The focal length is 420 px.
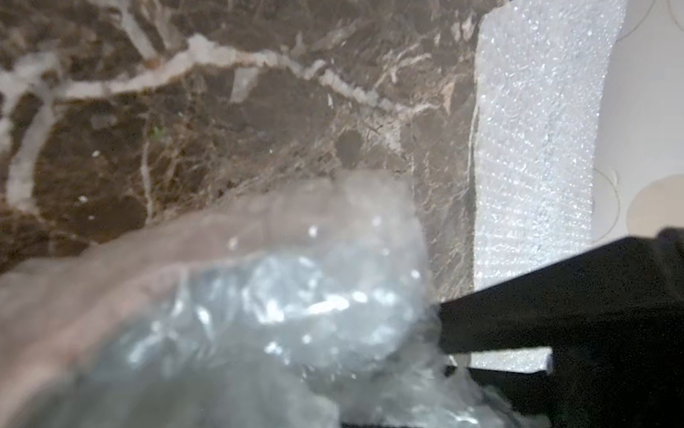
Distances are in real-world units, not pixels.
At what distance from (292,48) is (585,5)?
0.322m

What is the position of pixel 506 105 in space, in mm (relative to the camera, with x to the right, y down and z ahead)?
(98, -64, 290)

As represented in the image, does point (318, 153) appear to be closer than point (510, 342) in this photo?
No

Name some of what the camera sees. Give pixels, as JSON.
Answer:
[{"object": "bowl", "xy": [113, 287]}]

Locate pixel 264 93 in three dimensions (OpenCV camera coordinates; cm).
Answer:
(-2.5, -3.5, 12.7)

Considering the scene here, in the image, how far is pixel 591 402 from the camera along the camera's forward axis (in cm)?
12.0

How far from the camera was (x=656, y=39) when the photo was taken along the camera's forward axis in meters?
0.504

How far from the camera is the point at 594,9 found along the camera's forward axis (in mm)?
388

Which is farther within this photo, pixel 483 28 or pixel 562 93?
pixel 562 93

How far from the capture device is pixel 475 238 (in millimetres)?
297

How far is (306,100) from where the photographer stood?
0.144m

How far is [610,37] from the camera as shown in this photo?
0.448 metres

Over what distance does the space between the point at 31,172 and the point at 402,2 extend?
154mm

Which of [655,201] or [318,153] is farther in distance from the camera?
[655,201]

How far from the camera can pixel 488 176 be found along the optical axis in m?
0.293

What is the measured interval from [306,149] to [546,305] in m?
0.081

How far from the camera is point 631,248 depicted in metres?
0.110

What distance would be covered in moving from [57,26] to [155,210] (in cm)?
4.6
